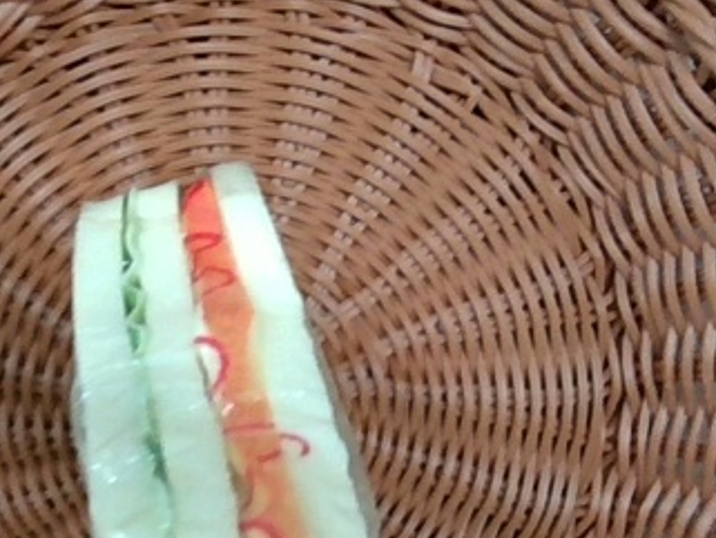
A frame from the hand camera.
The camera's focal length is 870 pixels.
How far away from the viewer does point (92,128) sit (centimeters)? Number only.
23.4
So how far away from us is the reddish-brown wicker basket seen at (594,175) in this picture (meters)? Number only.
0.245
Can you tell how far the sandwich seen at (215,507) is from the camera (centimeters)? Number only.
15.3
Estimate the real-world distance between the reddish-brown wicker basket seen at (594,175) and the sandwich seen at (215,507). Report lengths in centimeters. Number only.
14.4
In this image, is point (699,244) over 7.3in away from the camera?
yep
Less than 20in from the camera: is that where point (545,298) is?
yep
